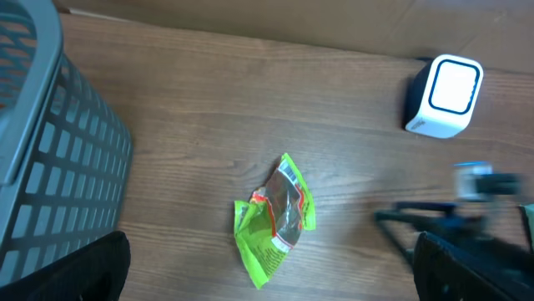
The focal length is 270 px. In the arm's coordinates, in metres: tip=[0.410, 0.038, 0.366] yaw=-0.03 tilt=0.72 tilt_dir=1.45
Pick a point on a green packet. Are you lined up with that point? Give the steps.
Green packet: pixel (275, 216)
Where the gripper would land if lowered vertically: (251, 229)
Gap right in the picture ≈ 0.035 m
Gap up in the picture ≈ 0.020 m
Picture right, in the arm's axes = (cos(yaw), sin(yaw)) = (cos(-0.03), sin(-0.03)) = (1.000, -0.030)
Picture up, in the arm's axes = (-sin(yaw), cos(yaw)) = (0.030, 1.000)
Move = gap right × picture right + gap up × picture up = 0.035 × (1.000, -0.030) + 0.020 × (0.030, 1.000) = (0.036, 0.019) m
Goal = tip + move = (0.410, 0.038) + (0.036, 0.019) = (0.446, 0.057) m
Distance to move = √(0.036² + 0.019²) = 0.041 m
Lined up (within 0.02 m)? 0.041 ≥ 0.02, so no
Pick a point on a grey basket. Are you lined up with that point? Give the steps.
Grey basket: pixel (65, 141)
Where the gripper would land if lowered vertically: (251, 229)
Gap right in the picture ≈ -0.195 m
Gap up in the picture ≈ 0.087 m
Picture right, in the arm's axes = (cos(yaw), sin(yaw)) = (cos(-0.03), sin(-0.03)) = (1.000, -0.030)
Picture up, in the arm's axes = (-sin(yaw), cos(yaw)) = (0.030, 1.000)
Move = gap right × picture right + gap up × picture up = -0.195 × (1.000, -0.030) + 0.087 × (0.030, 1.000) = (-0.192, 0.093) m
Goal = tip + move = (0.410, 0.038) + (-0.192, 0.093) = (0.218, 0.131) m
Distance to move = √((-0.192)² + 0.093²) = 0.213 m
Lined up (within 0.02 m)? 0.213 ≥ 0.02, so no
